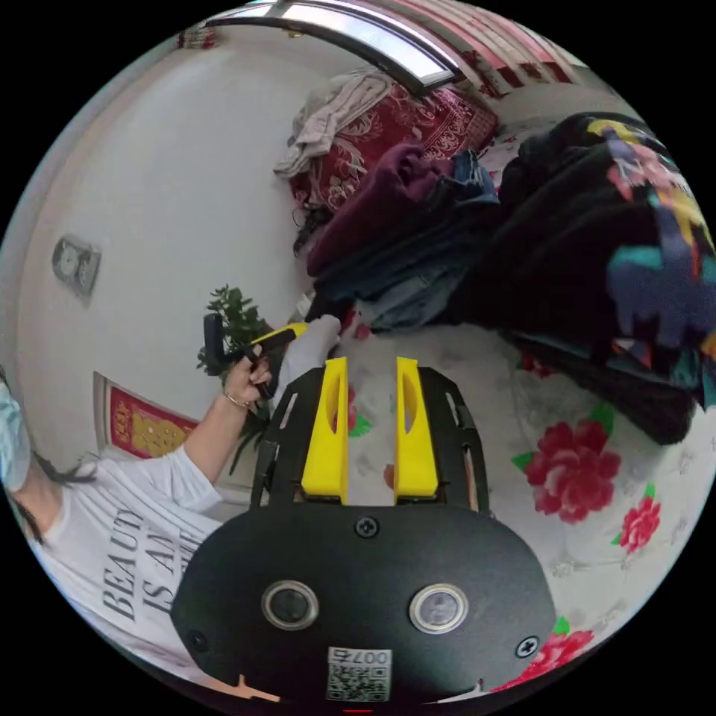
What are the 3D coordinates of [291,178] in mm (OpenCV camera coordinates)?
(-372, -1099, 932)

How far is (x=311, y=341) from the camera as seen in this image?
75.1cm

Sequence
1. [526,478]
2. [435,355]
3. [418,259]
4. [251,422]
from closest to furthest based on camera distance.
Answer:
[526,478]
[418,259]
[435,355]
[251,422]

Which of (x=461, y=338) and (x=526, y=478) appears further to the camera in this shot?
(x=461, y=338)

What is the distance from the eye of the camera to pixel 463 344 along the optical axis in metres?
0.405

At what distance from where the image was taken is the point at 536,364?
0.909 feet

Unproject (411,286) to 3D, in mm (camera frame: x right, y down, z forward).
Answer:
(116, -160, 407)

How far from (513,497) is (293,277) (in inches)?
54.16

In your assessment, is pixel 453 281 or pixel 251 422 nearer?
pixel 453 281

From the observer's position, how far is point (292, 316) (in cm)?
128.7

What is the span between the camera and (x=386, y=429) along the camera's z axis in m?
0.457

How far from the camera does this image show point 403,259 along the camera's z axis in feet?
1.107

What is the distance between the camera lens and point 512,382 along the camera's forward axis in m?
0.300

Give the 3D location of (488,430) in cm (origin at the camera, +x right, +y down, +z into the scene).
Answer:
(22.0, 10.9, 29.9)

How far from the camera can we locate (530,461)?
0.227 metres

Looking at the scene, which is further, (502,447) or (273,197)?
(273,197)

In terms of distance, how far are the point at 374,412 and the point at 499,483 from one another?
12.56 inches

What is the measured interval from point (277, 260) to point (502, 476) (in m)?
1.377

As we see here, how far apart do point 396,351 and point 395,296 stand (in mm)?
151

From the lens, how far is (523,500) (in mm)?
205

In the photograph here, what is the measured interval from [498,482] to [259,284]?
1.359 meters

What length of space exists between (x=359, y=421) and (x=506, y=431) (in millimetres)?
345

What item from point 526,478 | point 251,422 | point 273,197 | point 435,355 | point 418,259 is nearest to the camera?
point 526,478
